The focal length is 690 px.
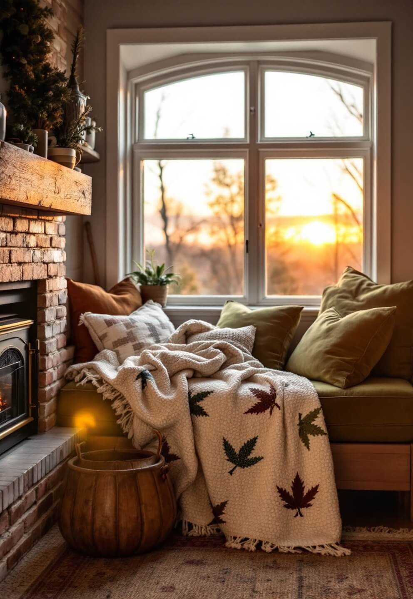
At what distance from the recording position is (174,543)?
2.75m

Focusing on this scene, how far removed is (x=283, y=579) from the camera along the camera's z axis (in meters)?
2.43

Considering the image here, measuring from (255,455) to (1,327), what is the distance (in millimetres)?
1140

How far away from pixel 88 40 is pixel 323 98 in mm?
1471

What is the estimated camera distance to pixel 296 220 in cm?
431

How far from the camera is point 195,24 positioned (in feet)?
13.3

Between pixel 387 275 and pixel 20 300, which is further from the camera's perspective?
pixel 387 275

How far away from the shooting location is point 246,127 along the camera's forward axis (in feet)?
14.1

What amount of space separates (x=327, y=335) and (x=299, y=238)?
3.64 ft

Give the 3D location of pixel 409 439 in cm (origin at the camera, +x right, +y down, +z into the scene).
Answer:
(87, 60, 296)

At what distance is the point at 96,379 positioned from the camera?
3.22 meters

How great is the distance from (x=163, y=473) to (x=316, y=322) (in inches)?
51.9

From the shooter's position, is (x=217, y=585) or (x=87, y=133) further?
(x=87, y=133)

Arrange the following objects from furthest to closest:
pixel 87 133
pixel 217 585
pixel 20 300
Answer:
pixel 87 133, pixel 20 300, pixel 217 585

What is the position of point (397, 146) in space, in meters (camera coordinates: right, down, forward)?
(1.11, -0.89, 4.00)

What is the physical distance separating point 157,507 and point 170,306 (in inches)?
72.1

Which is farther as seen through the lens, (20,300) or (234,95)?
(234,95)

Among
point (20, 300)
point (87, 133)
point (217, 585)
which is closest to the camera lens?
point (217, 585)

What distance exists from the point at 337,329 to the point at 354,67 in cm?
180

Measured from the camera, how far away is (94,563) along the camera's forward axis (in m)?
2.53

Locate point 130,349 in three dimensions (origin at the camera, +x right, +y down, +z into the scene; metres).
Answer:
(-0.38, 0.25, 3.48)

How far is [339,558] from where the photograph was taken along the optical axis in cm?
261

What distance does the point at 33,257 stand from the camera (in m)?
2.94
